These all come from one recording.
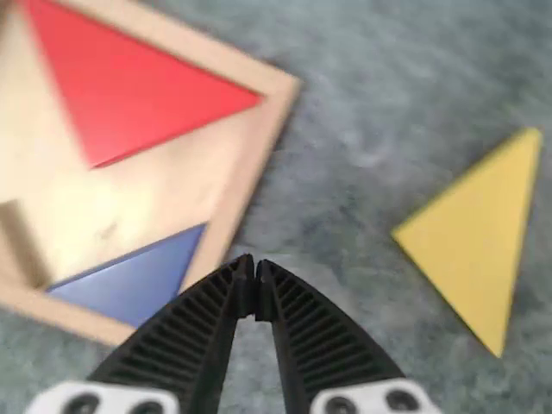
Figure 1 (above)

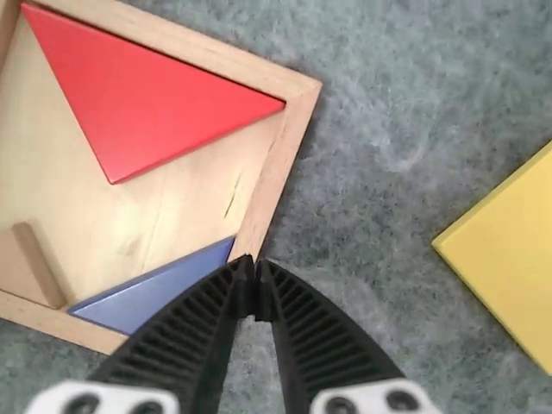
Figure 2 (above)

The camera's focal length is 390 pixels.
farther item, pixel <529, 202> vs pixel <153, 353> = pixel <529, 202>
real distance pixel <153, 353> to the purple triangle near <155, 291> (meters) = 0.067
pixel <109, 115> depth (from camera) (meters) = 0.140
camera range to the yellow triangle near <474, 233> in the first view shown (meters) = 0.159
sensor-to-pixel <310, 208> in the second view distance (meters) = 0.152
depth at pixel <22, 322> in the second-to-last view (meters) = 0.163
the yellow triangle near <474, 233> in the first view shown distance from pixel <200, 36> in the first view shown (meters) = 0.133
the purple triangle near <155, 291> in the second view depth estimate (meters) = 0.150
